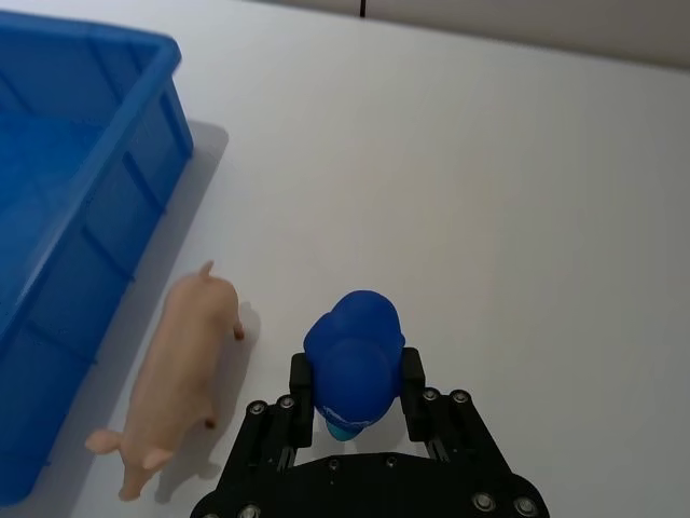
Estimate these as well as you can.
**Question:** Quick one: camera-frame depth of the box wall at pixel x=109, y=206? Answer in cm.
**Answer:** 20.3 centimetres

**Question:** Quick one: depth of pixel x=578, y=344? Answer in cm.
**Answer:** 22.5 centimetres

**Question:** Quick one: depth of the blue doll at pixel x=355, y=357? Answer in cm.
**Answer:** 15.4 centimetres

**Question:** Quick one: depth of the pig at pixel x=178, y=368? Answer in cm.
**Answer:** 16.7 centimetres

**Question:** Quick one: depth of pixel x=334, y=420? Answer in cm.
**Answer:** 15.6 centimetres

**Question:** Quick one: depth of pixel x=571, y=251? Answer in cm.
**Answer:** 25.5 centimetres

